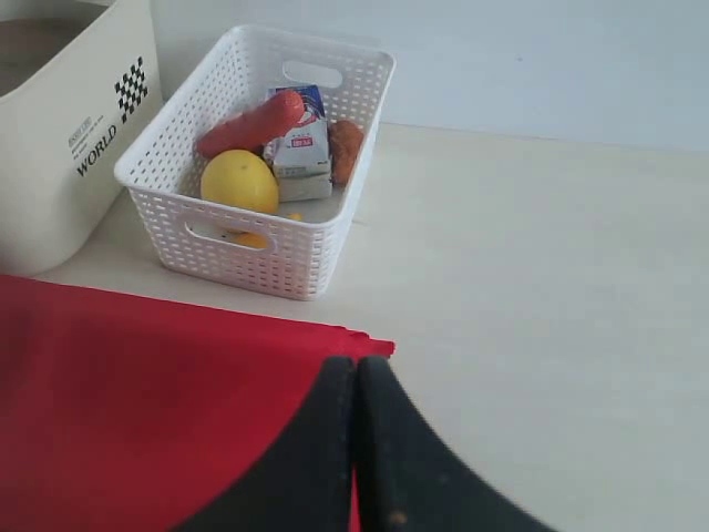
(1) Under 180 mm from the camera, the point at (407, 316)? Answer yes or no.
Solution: No
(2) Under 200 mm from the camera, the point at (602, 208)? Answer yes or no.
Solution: No
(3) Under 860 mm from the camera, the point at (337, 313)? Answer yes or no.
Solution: Yes
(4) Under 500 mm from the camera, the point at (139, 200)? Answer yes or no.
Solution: Yes
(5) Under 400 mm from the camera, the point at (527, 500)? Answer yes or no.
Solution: Yes
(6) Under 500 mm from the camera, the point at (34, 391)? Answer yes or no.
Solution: Yes
